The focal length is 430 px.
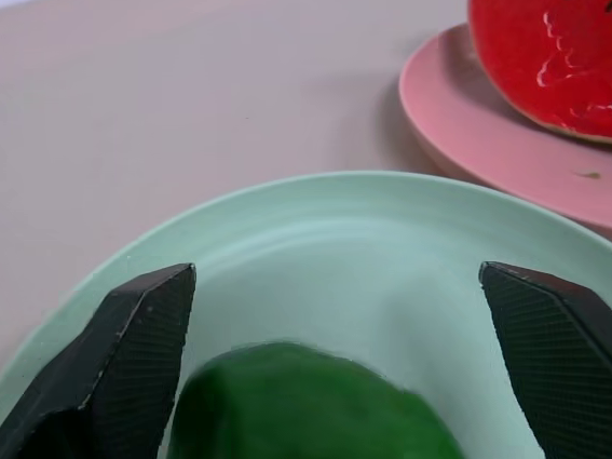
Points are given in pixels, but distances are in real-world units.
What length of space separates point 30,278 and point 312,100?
16.4 centimetres

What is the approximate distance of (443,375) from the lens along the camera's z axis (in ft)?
0.37

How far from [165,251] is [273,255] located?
0.04 meters

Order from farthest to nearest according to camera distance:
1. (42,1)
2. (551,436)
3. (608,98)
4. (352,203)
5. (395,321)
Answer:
(42,1), (608,98), (352,203), (395,321), (551,436)

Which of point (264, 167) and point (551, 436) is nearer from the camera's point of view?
point (551, 436)

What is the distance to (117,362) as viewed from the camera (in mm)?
63

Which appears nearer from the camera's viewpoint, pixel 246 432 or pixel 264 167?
pixel 246 432

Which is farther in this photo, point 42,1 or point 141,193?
point 42,1

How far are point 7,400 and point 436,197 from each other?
0.15m

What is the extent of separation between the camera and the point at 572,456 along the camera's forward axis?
0.07m

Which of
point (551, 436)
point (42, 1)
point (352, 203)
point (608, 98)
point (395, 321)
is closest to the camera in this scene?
point (551, 436)

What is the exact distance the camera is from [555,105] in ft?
0.65

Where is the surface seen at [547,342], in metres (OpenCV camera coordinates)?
(0.043, 0.020, 0.075)

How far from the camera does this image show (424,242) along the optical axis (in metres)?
0.15

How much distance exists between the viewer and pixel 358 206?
16.4 cm

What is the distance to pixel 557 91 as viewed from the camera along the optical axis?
197 millimetres

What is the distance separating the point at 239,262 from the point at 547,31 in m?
0.17

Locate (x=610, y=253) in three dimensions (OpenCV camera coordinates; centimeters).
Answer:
(9.0, 0.7, 12.6)

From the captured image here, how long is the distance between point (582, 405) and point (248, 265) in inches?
4.34

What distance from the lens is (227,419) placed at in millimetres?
81

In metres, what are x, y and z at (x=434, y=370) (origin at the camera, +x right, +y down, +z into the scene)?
(0.035, 0.039, 0.116)

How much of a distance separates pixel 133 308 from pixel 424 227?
11.3 cm

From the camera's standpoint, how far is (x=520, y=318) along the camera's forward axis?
85 mm
